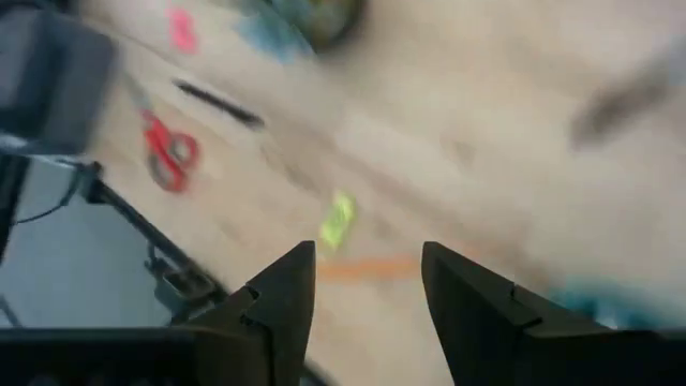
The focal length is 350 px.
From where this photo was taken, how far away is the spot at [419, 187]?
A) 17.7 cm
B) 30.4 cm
B) 30.4 cm
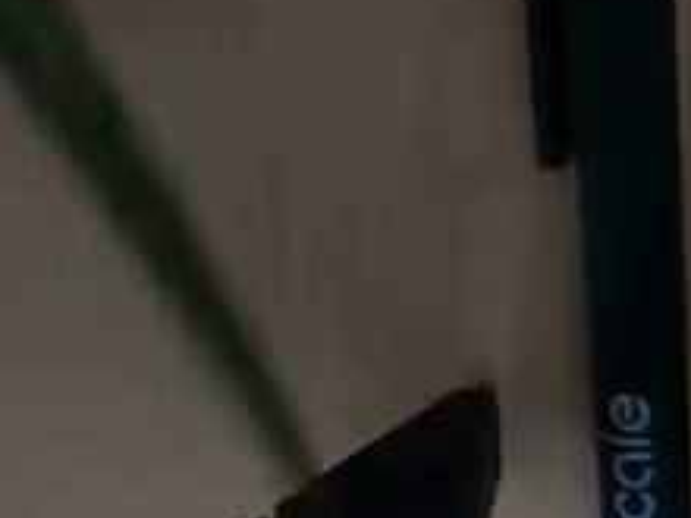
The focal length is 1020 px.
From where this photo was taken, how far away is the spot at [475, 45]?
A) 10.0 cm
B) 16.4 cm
A) 10.0 cm
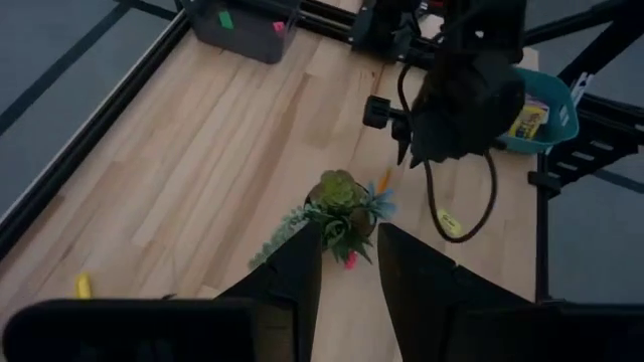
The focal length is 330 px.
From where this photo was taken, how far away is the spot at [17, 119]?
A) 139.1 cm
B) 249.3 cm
A) 139.1 cm
